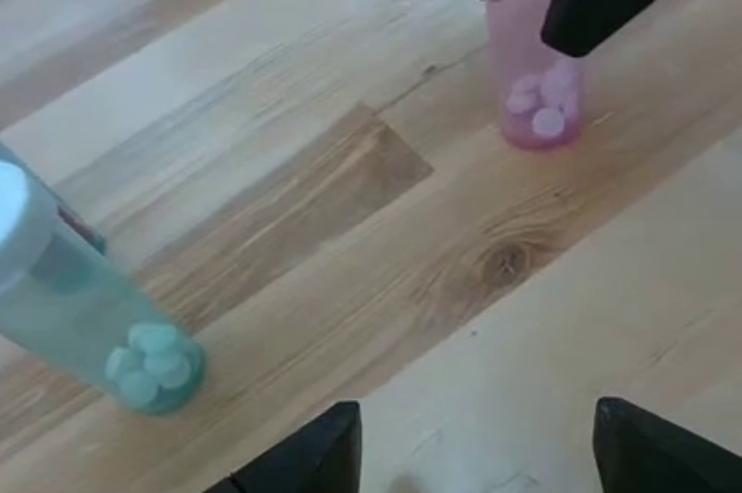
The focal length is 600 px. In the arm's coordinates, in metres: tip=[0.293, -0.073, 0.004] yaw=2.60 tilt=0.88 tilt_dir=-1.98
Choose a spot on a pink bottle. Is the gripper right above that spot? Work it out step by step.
Pink bottle: at (537, 73)
Spot straight below the gripper: (483, 455)
Error right in the image ≈ 0.020 m
Error up in the image ≈ 0.088 m
Image right, in the arm's axes = (cos(yaw), sin(yaw)) = (cos(2.60), sin(2.60)) = (-0.857, 0.516)
Image up, in the arm's axes = (-sin(yaw), cos(yaw)) = (-0.516, -0.857)
Move = error right · image right + error up · image up = 0.020 · (-0.857, 0.516) + 0.088 · (-0.516, -0.857) = (-0.063, -0.065) m
Goal = tip + move = (0.293, -0.073) + (-0.063, -0.065) = (0.230, -0.138) m
Length of the move = √((-0.063)² + (-0.065)²) = 0.091 m
Lined up (within 0.02 m)? 0.091 ≥ 0.02, so no
